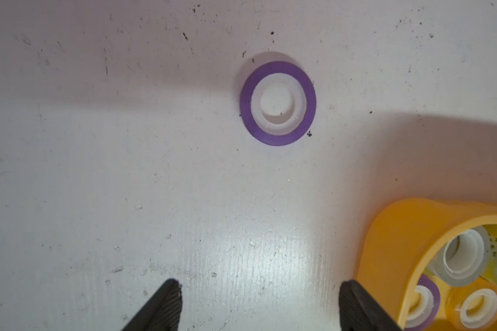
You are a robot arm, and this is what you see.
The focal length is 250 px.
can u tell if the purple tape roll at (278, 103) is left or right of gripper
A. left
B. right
B
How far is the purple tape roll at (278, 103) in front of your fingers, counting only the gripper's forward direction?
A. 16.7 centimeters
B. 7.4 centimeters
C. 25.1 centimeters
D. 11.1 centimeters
D
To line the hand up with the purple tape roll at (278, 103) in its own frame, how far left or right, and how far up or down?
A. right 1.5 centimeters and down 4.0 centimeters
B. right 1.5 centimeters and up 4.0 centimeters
B
